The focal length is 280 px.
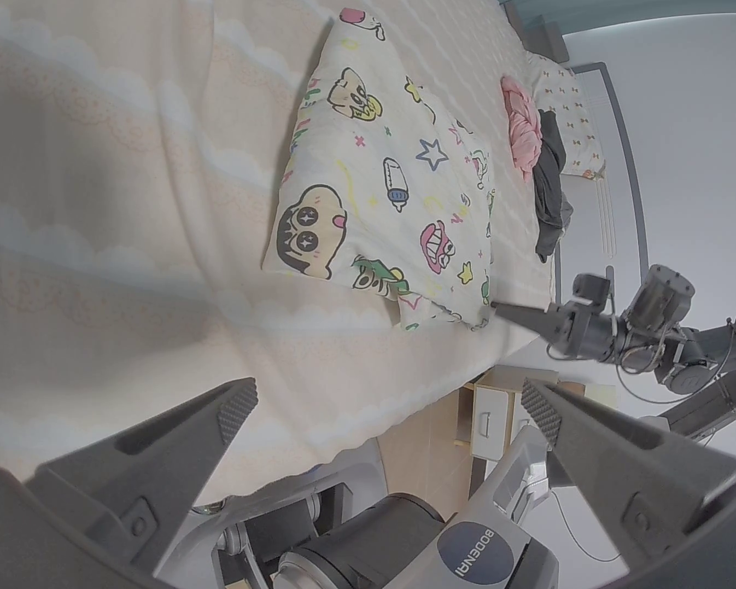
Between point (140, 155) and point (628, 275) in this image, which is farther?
point (628, 275)

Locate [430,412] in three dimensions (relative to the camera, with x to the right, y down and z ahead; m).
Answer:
(0.268, 0.528, 1.215)

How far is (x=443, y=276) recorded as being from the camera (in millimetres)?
234

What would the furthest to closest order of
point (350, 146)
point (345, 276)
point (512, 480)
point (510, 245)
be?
point (510, 245), point (512, 480), point (345, 276), point (350, 146)

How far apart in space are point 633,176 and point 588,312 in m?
1.38

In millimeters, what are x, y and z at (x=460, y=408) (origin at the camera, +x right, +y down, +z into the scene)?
(473, 608, 1420)

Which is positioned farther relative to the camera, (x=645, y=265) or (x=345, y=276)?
(x=645, y=265)

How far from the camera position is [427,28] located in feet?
0.93

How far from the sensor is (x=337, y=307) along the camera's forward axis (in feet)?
0.64

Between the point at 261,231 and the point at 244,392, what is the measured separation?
87 mm

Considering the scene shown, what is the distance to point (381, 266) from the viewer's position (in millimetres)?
177

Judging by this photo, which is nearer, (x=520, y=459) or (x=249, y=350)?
(x=249, y=350)

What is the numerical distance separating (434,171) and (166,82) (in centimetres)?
19.1

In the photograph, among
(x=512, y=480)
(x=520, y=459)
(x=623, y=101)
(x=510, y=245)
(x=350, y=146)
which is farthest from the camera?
(x=623, y=101)

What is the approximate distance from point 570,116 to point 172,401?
1.64 m

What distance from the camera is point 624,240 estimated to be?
39.36 inches

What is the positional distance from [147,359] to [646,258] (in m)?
1.60

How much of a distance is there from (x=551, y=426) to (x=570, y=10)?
217.1 cm

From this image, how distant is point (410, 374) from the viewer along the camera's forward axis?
0.27 metres

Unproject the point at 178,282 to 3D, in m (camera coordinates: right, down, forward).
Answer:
(-0.087, -0.003, 0.118)

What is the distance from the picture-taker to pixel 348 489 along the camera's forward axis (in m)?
0.47

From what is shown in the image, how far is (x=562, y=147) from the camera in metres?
0.79

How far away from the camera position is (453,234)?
0.23m
